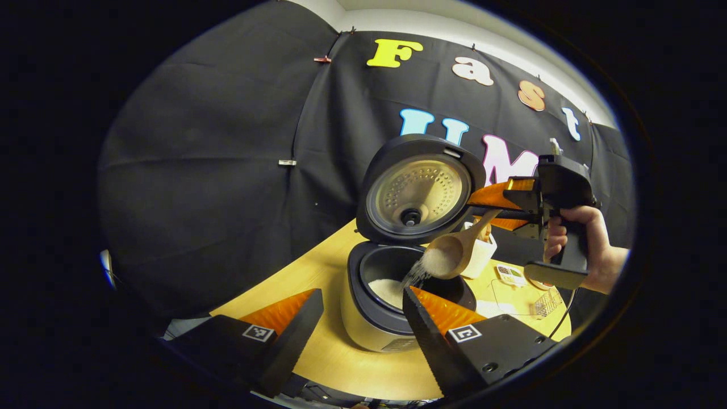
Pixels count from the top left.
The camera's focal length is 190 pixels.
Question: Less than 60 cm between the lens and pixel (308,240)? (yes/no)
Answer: No

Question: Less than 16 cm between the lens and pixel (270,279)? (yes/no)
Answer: No

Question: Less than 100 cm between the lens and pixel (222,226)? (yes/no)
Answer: Yes

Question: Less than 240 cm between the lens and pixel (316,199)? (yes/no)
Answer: Yes

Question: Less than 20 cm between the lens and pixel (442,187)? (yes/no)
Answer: No

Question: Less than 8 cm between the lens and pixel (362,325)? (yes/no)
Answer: No

